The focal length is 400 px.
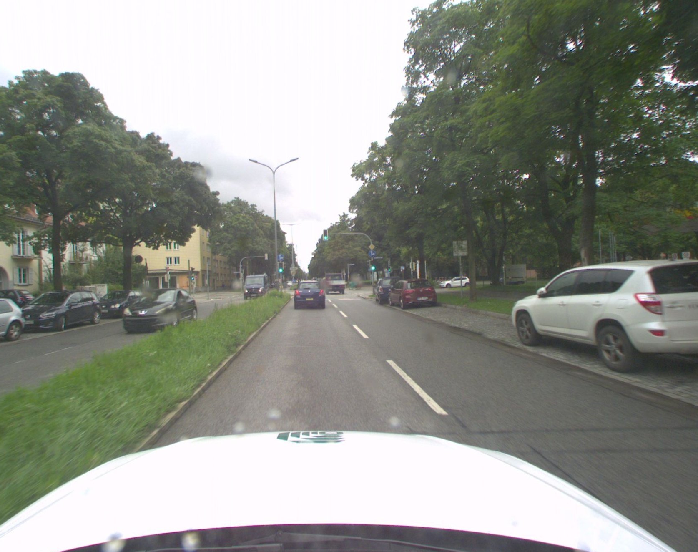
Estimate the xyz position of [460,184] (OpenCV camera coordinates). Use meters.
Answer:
(5.18, -4.33, 20.17)

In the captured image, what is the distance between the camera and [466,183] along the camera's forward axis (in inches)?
775

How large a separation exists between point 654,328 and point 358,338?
5.91m

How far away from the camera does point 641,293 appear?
21.1ft

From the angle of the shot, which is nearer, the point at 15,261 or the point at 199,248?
the point at 15,261

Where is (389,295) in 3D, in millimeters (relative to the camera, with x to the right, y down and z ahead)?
(2149, 1095, 23723)

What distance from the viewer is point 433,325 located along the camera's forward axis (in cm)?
1335

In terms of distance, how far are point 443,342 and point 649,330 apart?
4112 mm

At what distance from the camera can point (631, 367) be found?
6.66m

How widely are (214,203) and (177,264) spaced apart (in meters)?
44.2

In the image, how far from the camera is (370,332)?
1166 centimetres

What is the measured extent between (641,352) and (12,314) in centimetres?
1639

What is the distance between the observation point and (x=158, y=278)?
7225 centimetres

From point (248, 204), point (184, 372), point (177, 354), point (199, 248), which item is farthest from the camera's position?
point (248, 204)

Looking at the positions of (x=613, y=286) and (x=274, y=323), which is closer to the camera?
(x=613, y=286)

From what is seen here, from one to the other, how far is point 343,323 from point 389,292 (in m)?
10.9

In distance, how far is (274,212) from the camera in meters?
31.1

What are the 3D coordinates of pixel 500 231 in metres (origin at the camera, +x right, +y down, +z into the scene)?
(10.74, -3.18, 30.88)

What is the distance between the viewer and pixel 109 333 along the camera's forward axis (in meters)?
12.9

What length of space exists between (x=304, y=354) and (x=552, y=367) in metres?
4.38

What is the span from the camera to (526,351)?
28.5 feet

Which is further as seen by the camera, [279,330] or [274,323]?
[274,323]

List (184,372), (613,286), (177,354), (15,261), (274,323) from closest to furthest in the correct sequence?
(184,372) < (177,354) < (613,286) < (274,323) < (15,261)
